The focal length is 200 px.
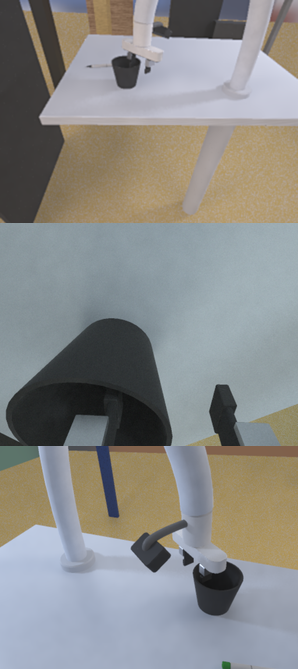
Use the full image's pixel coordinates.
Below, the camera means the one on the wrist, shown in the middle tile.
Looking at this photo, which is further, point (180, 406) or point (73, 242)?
point (180, 406)

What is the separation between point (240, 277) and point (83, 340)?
11.3 cm

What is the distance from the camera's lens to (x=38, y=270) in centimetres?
14.4

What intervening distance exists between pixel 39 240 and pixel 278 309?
6.85 inches

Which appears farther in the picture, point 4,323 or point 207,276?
point 4,323

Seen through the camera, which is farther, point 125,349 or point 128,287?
point 128,287

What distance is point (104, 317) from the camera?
162 millimetres

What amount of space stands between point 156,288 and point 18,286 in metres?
0.10

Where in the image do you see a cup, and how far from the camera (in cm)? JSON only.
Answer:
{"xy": [101, 364], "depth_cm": 10.0}

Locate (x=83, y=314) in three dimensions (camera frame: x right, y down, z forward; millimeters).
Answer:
(-51, -16, 161)

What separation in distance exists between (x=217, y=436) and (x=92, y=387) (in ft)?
5.87

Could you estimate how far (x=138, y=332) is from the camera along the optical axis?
0.15 metres

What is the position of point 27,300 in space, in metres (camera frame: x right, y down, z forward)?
(-0.093, -0.026, 0.156)

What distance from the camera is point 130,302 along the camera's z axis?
15.4 cm

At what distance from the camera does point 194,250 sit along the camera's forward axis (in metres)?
0.13

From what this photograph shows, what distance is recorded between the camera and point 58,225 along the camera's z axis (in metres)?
0.13

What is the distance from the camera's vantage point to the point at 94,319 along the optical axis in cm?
16.3

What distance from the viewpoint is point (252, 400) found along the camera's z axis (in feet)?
0.68
